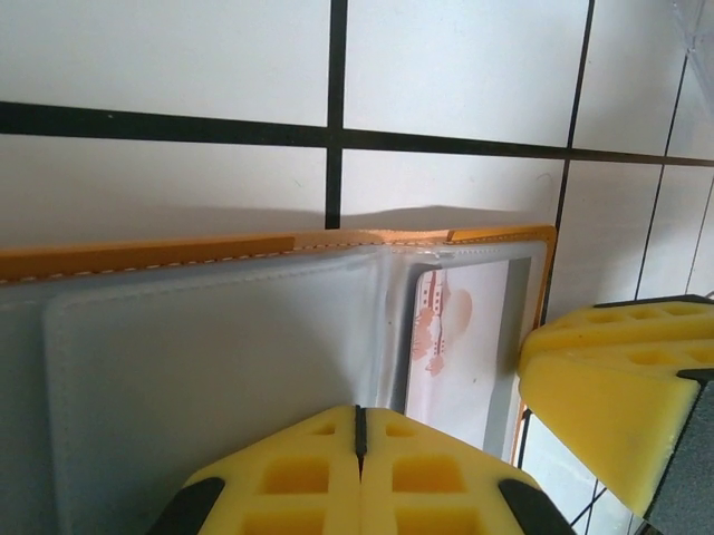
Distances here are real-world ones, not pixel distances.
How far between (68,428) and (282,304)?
35mm

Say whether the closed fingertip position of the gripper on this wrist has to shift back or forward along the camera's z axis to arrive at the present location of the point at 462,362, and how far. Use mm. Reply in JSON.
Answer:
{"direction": "forward", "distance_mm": 24}

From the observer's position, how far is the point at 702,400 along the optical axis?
0.309 feet

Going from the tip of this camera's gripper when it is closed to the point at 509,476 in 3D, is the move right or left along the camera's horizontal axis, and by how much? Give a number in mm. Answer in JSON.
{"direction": "right", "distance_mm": 21}

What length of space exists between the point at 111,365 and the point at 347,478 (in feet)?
0.12

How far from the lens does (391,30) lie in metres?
0.09

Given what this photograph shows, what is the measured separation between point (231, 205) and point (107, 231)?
20mm

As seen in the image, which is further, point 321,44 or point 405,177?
point 405,177

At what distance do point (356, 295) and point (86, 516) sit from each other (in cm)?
5.5

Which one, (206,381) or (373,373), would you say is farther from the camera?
(373,373)

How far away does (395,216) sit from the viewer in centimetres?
10.4

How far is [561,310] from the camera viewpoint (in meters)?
0.17

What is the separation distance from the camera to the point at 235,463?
68 mm

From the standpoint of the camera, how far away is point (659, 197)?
0.22 metres

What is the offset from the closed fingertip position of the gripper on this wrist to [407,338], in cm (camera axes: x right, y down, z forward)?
(1.1, -1.9, 0.7)

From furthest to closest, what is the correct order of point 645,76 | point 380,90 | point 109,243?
point 645,76, point 380,90, point 109,243

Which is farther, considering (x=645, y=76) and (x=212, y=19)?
(x=645, y=76)

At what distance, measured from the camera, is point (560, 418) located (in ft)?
0.38

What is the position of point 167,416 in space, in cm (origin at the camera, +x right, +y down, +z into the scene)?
(-2.8, 2.2, 6.7)

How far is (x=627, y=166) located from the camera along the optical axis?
185 millimetres

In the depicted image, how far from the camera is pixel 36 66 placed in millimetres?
56

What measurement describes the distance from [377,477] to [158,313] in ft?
0.13

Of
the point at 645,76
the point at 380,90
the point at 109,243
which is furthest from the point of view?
the point at 645,76

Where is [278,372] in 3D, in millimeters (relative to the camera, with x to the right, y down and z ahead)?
(-14, 18, 79)

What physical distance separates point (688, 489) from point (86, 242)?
131 millimetres

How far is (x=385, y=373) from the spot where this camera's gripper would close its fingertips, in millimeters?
13

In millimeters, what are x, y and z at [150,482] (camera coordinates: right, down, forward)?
(-31, 33, 67)
